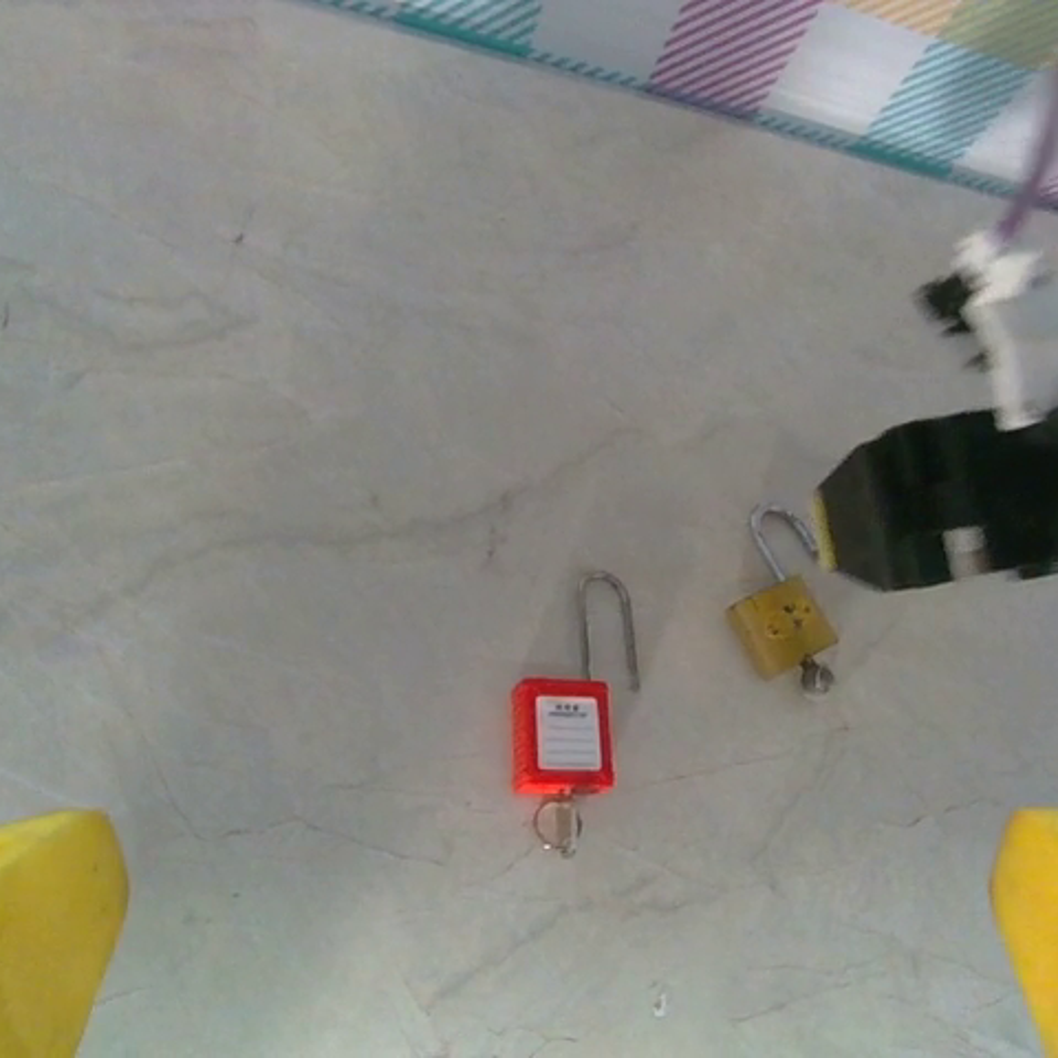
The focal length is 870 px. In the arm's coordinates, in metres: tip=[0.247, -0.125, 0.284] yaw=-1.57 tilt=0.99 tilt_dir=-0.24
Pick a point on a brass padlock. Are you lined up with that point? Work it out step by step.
Brass padlock: pixel (781, 627)
Where the gripper would land, going straight down: (308, 953)
Error right in the image ≈ 0.202 m
Error up in the image ≈ 0.143 m
Image right, in the arm's axes = (cos(yaw), sin(yaw)) = (cos(-1.57), sin(-1.57)) = (0.001, -1.000)
Image up, in the arm's axes = (-sin(yaw), cos(yaw)) = (1.000, 0.001)
Move = error right × image right + error up × image up = 0.202 × (0.001, -1.000) + 0.143 × (1.000, 0.001) = (0.143, -0.202) m
Target = tip + move = (0.247, -0.125) + (0.143, -0.202) = (0.390, -0.327) m
Distance to move = √(0.143² + (-0.202)²) = 0.247 m
Lined up (within 0.02 m)? 0.247 ≥ 0.02, so no
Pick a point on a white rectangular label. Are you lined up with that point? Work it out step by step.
White rectangular label: pixel (567, 721)
Where the gripper would land, going straight down: (308, 953)
Error right in the image ≈ 0.092 m
Error up in the image ≈ 0.087 m
Image right, in the arm's axes = (cos(yaw), sin(yaw)) = (cos(-1.57), sin(-1.57)) = (0.001, -1.000)
Image up, in the arm's axes = (-sin(yaw), cos(yaw)) = (1.000, 0.001)
Move = error right × image right + error up × image up = 0.092 × (0.001, -1.000) + 0.087 × (1.000, 0.001) = (0.087, -0.092) m
Target = tip + move = (0.247, -0.125) + (0.087, -0.092) = (0.334, -0.217) m
Distance to move = √(0.087² + (-0.092)²) = 0.127 m
Lined up (within 0.02 m)? 0.127 ≥ 0.02, so no
